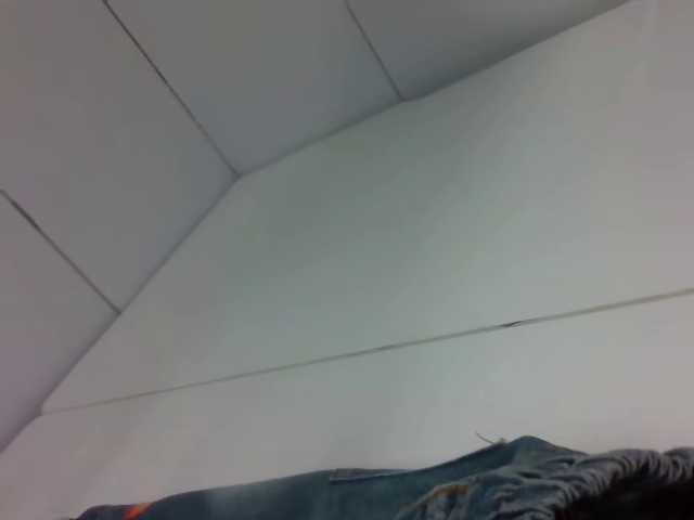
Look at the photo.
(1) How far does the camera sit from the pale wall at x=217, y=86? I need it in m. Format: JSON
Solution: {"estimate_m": 1.122}
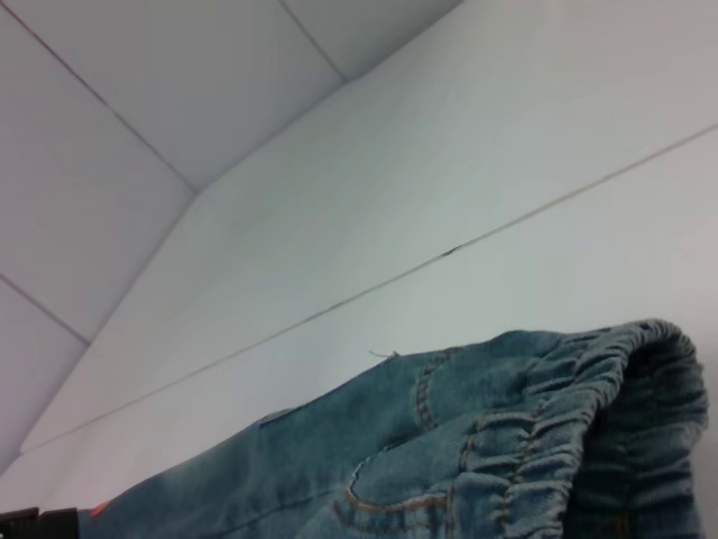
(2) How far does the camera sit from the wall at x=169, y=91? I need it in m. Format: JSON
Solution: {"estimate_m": 1.119}
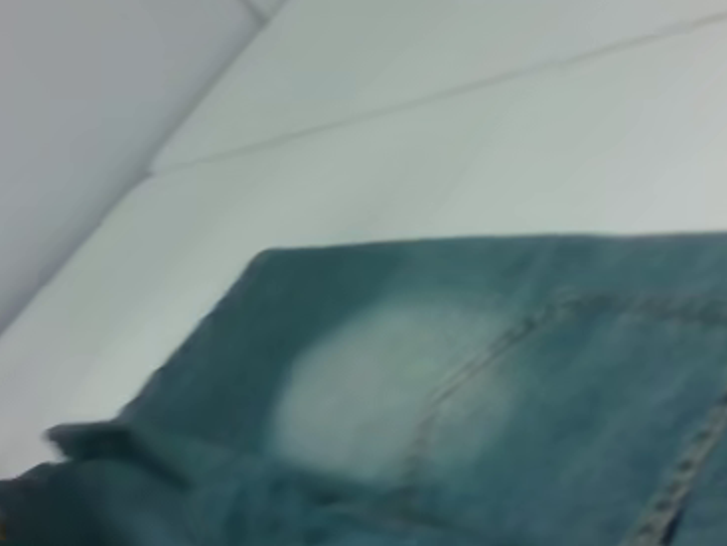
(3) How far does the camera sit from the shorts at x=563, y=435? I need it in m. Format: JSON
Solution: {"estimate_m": 0.406}
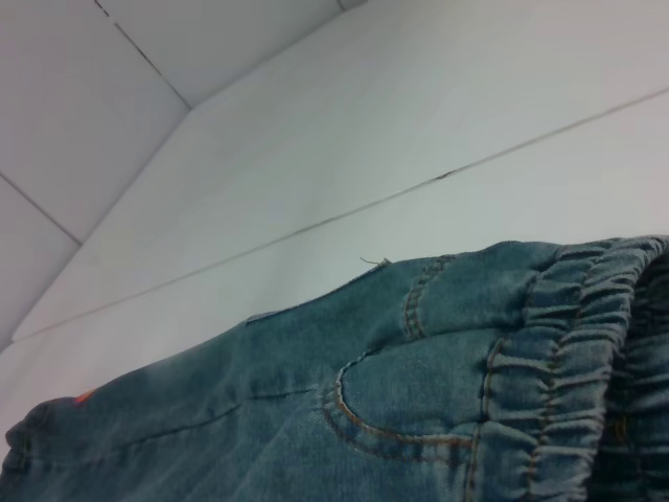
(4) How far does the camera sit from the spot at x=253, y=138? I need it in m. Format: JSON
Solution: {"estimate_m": 0.833}
